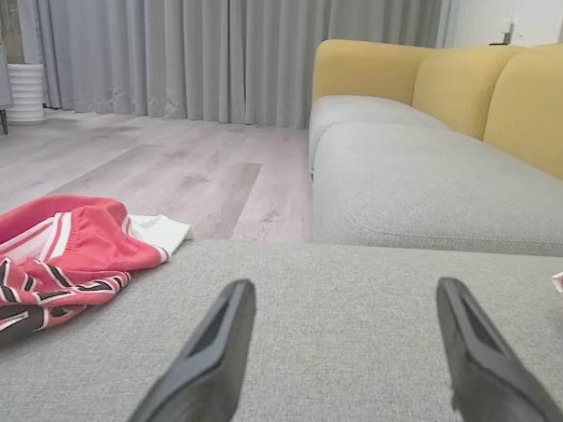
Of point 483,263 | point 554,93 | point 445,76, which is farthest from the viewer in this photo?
point 445,76

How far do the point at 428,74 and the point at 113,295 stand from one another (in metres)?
2.477

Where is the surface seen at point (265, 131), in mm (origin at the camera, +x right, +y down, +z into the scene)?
(-111, -593, 3573)

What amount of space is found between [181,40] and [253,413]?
3835mm

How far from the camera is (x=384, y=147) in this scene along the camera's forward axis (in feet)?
3.710

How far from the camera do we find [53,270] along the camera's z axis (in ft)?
1.156

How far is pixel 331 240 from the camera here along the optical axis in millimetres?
773

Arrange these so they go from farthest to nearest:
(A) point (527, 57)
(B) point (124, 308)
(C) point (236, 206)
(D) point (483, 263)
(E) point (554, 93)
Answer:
(C) point (236, 206)
(A) point (527, 57)
(E) point (554, 93)
(D) point (483, 263)
(B) point (124, 308)

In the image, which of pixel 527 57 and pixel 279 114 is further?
pixel 279 114

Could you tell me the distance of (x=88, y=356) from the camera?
0.974 ft

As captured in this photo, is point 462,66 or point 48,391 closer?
point 48,391

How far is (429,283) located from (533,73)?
48.60 inches

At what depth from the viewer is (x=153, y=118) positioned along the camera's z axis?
3785mm

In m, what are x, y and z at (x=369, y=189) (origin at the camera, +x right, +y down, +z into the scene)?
(0.159, -0.039, 0.814)

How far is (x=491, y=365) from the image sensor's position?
7.3 cm

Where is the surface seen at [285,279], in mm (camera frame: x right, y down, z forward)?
(4, 60, 396)

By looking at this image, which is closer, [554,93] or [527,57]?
[554,93]

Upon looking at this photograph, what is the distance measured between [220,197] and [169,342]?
64.21 inches

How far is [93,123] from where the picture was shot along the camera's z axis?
341.1cm

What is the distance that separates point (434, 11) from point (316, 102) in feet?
5.078

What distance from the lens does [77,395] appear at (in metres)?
0.264

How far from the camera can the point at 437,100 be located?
2241 mm

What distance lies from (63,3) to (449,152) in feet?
11.662
